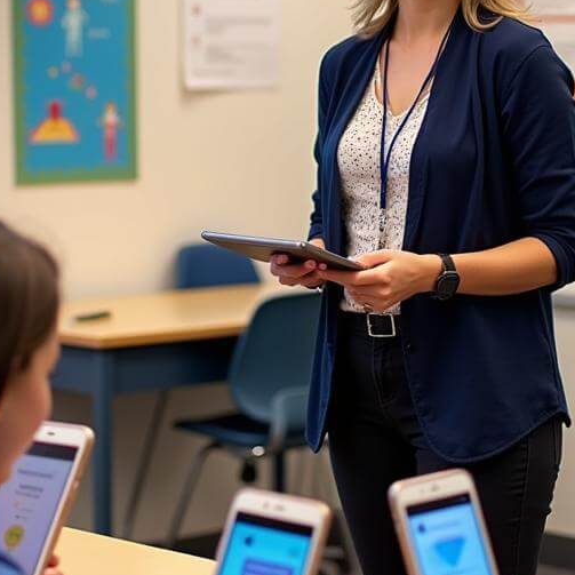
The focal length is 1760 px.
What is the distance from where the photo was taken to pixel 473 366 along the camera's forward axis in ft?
8.48

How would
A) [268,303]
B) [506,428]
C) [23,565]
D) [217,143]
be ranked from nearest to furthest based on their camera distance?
[23,565] < [506,428] < [268,303] < [217,143]

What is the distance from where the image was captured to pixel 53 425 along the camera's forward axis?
7.14ft

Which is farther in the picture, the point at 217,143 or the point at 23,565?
the point at 217,143

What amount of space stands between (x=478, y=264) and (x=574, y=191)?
7.8 inches

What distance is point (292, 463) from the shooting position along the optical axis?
578 cm

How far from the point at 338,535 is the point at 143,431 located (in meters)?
0.70

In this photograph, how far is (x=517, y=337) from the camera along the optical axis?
2.64 m

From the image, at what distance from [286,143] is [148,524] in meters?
1.31

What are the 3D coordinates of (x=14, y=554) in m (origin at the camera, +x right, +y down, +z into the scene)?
(-0.33, 0.32, 2.11)

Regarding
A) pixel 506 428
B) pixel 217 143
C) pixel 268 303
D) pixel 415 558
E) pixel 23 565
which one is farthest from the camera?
pixel 217 143

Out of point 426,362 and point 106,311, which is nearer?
point 426,362

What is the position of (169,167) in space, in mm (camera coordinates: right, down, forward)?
(-362, -369, 5400)

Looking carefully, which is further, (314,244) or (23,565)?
(314,244)

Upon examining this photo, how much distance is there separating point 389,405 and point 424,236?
261 mm

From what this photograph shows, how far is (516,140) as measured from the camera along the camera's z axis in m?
2.61

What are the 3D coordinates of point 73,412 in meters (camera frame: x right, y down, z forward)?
(-0.63, 0.37, 5.17)

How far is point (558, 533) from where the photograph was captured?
5.41 meters

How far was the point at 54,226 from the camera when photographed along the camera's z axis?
5116 mm

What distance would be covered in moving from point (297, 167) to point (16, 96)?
3.72 ft

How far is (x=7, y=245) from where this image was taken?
1.49 metres

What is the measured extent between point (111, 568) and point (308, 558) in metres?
0.71

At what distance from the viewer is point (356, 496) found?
262cm
